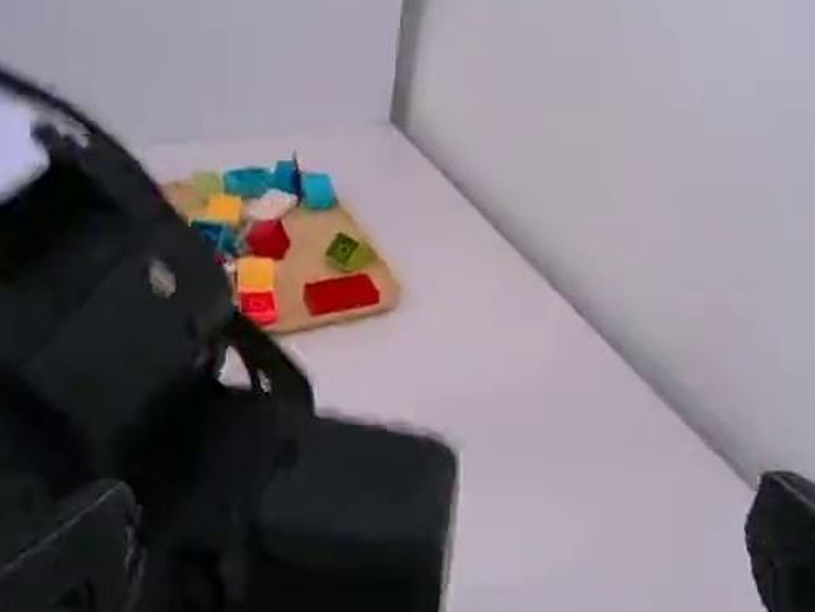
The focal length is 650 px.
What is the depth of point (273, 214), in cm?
70.9
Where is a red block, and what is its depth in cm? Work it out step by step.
Pixel: (349, 291)
Endpoints: (305, 300), (375, 287)
Size in the image = sqrt((375 - 305)**2 + (300 - 287)**2) = 71 px
True size ~ 6.7 cm
Depth = focal length * true size / size in the image = 650 * 6.7 / 71 = 61.3 cm
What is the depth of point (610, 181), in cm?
64.3
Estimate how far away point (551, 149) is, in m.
0.714
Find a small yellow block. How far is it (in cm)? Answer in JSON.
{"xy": [253, 270], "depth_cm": 60.4}
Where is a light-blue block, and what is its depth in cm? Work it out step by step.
Pixel: (247, 182)
Endpoints: (224, 182), (270, 182)
Size in the image = 270 - 224 = 46 px
True size ~ 5.1 cm
Depth = focal length * true size / size in the image = 650 * 5.1 / 46 = 72.1 cm
